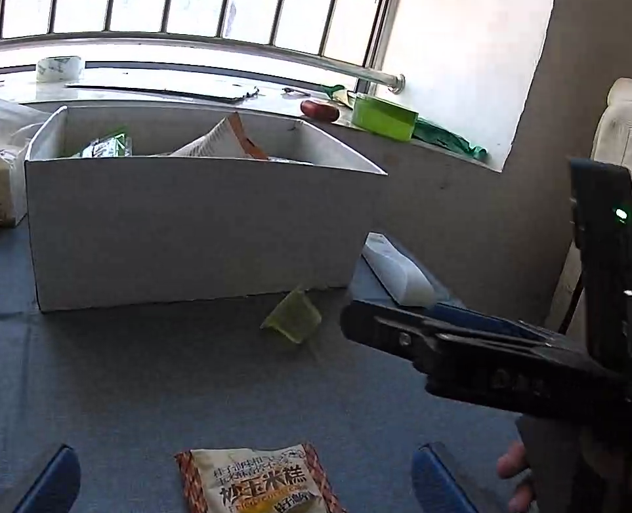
In camera coordinates, the spot at pixel (x=195, y=361) has a depth of 25 centimetres.
Looking at the spot at pixel (x=310, y=313) and the spot at pixel (x=531, y=154), what sits nearer the lens is the spot at pixel (x=310, y=313).
The spot at pixel (x=323, y=285) lies at roughly 38 centimetres from the camera.
Measured in 3D, the distance from the spot at pixel (x=323, y=285) to the spot at pixel (x=455, y=75) is 73 centimetres.
Comparing the spot at pixel (x=455, y=75) with the spot at pixel (x=219, y=338), the object at greater depth is the spot at pixel (x=455, y=75).
The distance from the camera to the spot at pixel (x=200, y=252) comes out to 29 centimetres.
